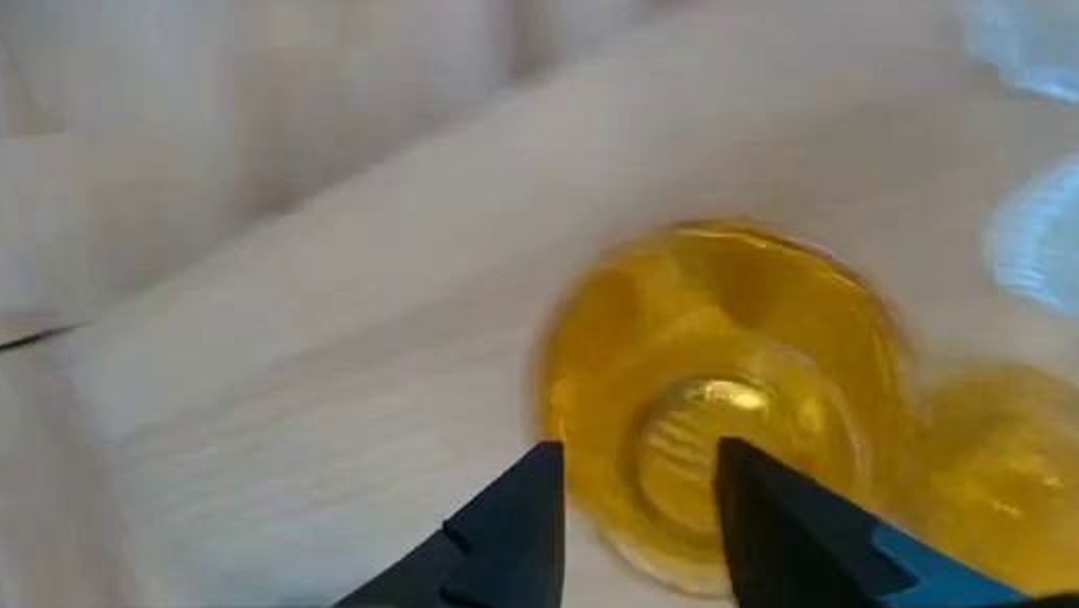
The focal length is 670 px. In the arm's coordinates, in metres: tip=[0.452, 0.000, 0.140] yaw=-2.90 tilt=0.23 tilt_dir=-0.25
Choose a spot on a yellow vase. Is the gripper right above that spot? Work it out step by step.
Yellow vase: pixel (725, 339)
Where the gripper would land: (678, 342)
Error right in the picture ≈ 0.013 m
Error up in the picture ≈ 0.002 m
Picture right, in the arm's axes = (cos(yaw), sin(yaw)) = (cos(-2.90), sin(-2.90)) = (-0.971, -0.239)
Picture up, in the arm's axes = (-sin(yaw), cos(yaw)) = (0.239, -0.971)
Move = error right × picture right + error up × picture up = 0.013 × (-0.971, -0.239) + 0.002 × (0.239, -0.971) = (-0.012, -0.005) m
Target = tip + move = (0.452, 0.000) + (-0.012, -0.005) = (0.440, -0.005) m
Distance to move = √((-0.012)² + (-0.005)²) = 0.013 m
Lined up (within 0.02 m)? 0.013 < 0.02, so yes
